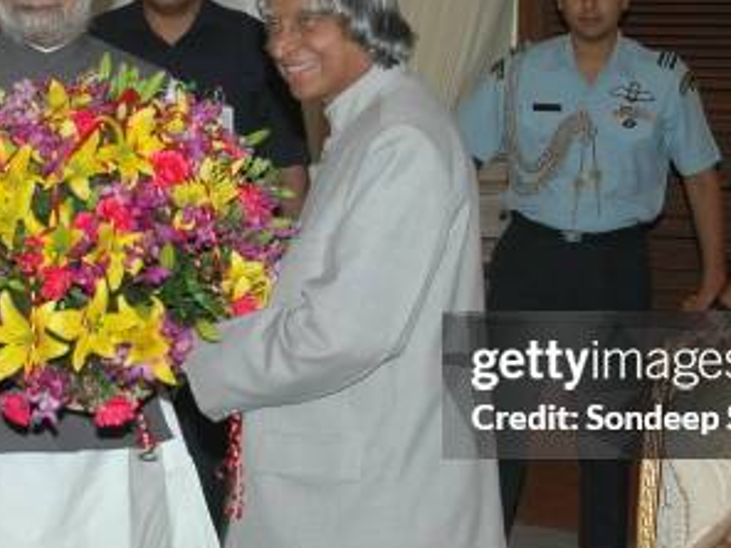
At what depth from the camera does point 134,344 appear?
2.36 meters

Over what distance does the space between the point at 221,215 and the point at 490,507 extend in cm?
58

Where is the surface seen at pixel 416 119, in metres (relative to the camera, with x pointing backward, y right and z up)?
(-2.48, 0.07, 0.21)

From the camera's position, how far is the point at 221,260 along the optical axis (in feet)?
8.15

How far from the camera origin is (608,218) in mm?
4528

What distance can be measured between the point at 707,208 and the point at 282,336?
2.41m

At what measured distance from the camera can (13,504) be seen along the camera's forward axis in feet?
8.38

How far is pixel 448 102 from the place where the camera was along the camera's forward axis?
5.32 meters

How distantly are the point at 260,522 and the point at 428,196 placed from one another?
52cm

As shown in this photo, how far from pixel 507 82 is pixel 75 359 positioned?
8.38 ft

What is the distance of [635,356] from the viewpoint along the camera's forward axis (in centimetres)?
473

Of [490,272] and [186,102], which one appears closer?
[186,102]

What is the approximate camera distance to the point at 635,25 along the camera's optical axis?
5.35 metres

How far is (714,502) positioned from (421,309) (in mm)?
858

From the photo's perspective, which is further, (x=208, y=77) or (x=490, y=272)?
(x=490, y=272)

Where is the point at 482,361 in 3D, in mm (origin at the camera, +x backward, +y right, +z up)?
(-2998, 194, -145)

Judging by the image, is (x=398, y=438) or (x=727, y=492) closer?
(x=398, y=438)

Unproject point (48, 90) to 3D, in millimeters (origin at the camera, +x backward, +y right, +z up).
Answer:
(-2424, -429, 249)

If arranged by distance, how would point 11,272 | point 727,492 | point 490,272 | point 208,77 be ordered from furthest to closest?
1. point 490,272
2. point 208,77
3. point 727,492
4. point 11,272

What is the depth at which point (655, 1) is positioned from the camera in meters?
5.32

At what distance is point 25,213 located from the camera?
2292 millimetres

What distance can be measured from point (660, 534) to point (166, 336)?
111cm

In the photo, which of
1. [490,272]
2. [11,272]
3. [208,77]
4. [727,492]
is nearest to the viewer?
[11,272]
